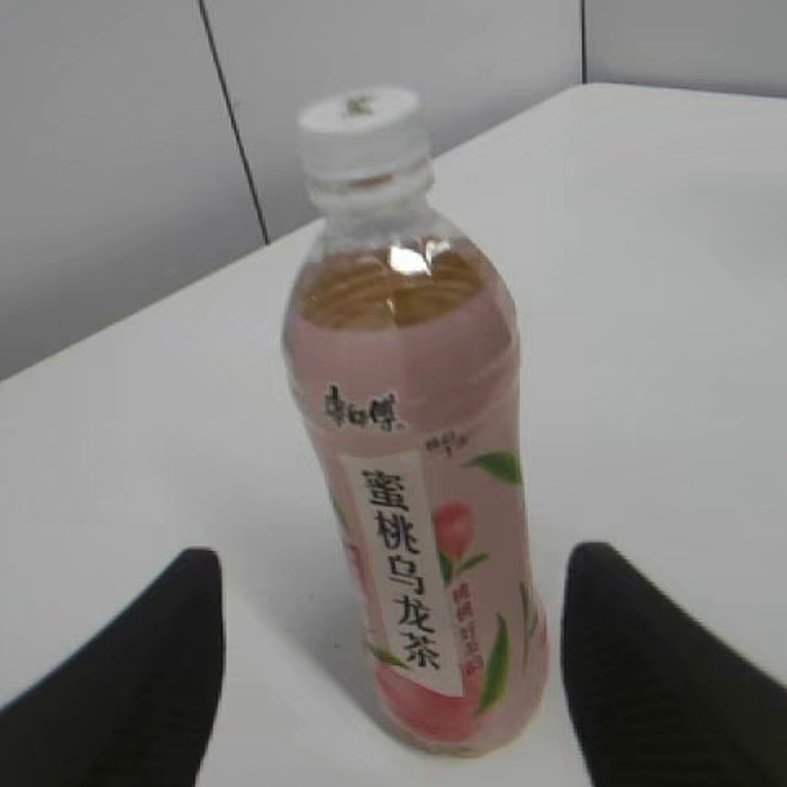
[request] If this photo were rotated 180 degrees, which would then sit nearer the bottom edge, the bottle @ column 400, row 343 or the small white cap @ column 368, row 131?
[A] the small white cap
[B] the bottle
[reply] [A]
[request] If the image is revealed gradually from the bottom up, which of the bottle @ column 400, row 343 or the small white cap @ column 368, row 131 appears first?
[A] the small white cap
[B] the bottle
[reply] [B]
